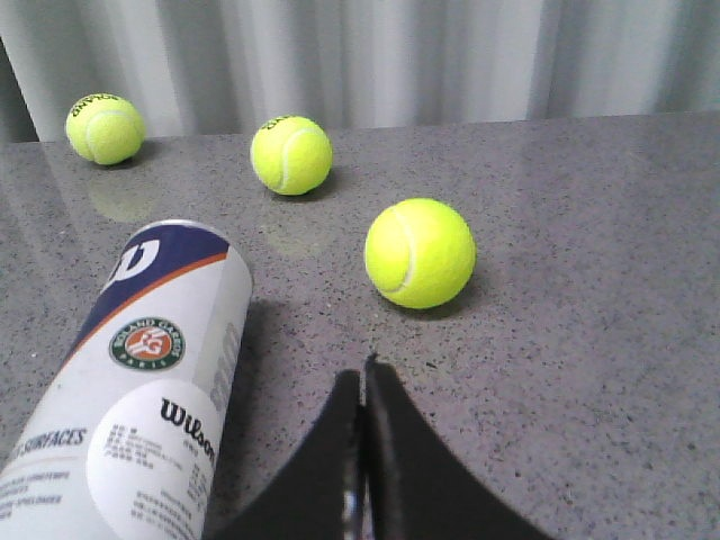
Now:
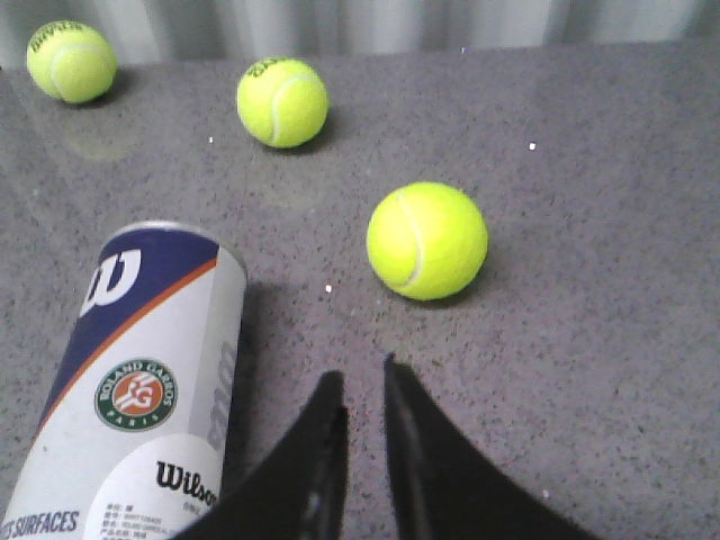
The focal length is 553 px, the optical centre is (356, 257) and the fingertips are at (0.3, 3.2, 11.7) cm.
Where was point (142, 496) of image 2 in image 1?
[146, 424]
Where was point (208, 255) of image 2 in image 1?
[219, 249]
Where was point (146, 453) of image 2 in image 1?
[153, 389]
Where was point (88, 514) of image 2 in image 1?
[94, 431]
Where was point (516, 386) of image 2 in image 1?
[507, 383]
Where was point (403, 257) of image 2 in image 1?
[396, 259]
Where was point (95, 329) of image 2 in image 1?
[113, 297]
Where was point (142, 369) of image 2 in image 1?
[154, 325]
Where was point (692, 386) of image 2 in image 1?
[677, 382]
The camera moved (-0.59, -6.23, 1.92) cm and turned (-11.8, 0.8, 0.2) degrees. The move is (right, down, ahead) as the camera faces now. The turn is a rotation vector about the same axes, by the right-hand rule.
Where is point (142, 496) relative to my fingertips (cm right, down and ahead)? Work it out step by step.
Same point in image 1: (146, 424)
Lens distortion: small
Without the rotation = (146, 424) rotated by (11.8, -0.8, -0.2) degrees = (146, 307)
Shift in y = 307 - 496 = -189 px
Pixels from centre = 307 - 257 = 50 px
Depth = (focal length × move down - pixels from centre × move ahead) / shift = (553 × (-6.23) - 50 × 1.92) / (-189) = (-3445.19 - 96) / (-189) = -3541.19 / (-189) = 18.7 cm
Right of the camera = (x - centre x) × depth / focal length = (142 - 356) × 18.7 / 553 = -7.2 cm
Down from the camera = (y - centre y) × depth / focal length = (496 - 257) × 18.7 / 553 = 8.1 cm
From the fingertips = (right, down, depth) - fingertips = (-7.2, 8.1, 18.7) - (0.3, 3.2, 11.7) = (-7.5, 4.9, 7.0) cm
Between the fingers? no
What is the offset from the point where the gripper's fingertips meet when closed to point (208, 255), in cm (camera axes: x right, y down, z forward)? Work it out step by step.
Same point in image 1: (219, 249)
Lens distortion: small
Without the rotation = (219, 249) rotated by (11.8, -0.8, -0.2) degrees = (207, 133)
Shift in y = 133 - 255 = -122 px
Pixels from centre = 133 - 257 = -124 px
Depth = (focal length × move down - pixels from centre × move ahead) / shift = (553 × (-6.23) - (-124) × 1.92) / (-122) = (-3445.19 - (-238.08)) / (-122) = -3207.11 / (-122) = 26.3 cm
Right of the camera = (x - centre x) × depth / focal length = (208 - 356) × 26.3 / 553 = -7.0 cm
Down from the camera = (y - centre y) × depth / focal length = (255 - 257) × 26.3 / 553 = -0.1 cm
From the fingertips = (right, down, depth) - fingertips = (-7.0, -0.1, 26.3) - (0.3, 3.2, 11.7) = (-7.3, -3.3, 14.6) cm
Between the fingers? no
